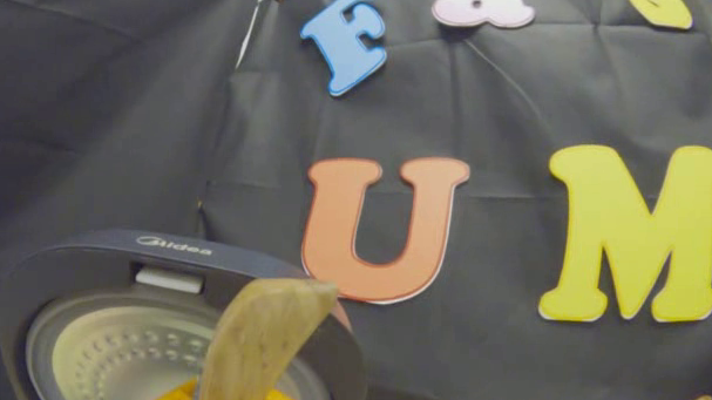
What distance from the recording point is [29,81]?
2.301 ft

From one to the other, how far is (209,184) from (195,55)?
1.581ft

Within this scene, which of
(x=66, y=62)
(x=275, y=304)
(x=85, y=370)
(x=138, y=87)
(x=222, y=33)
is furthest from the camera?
(x=222, y=33)

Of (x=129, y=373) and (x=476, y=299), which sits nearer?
(x=129, y=373)

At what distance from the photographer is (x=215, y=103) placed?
111.1 cm

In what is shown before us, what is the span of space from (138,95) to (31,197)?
442 millimetres

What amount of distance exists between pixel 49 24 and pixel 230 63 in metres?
0.61

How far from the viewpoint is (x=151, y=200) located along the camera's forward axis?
35.86 inches

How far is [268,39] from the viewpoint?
1.16 m

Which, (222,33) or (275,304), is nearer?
(275,304)

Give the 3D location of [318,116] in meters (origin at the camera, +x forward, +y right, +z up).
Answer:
(0.929, -0.082, 0.231)

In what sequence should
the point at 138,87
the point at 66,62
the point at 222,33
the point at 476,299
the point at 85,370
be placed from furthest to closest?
the point at 222,33, the point at 138,87, the point at 66,62, the point at 476,299, the point at 85,370

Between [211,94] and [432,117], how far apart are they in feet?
2.29

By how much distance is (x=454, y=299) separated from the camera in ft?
2.04

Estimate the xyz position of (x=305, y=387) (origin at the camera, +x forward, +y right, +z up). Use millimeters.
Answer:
(161, -18, -99)

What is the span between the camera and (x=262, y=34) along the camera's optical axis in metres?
1.19

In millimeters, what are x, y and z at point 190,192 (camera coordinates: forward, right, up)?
(1014, -460, 29)

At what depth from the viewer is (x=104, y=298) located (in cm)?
13.3

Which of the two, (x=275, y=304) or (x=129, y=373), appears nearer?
(x=275, y=304)

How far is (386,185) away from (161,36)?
2.774 ft

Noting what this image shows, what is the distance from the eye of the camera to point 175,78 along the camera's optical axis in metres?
1.01

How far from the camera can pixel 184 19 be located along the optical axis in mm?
1042

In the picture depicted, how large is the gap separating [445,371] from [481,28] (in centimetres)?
78.4
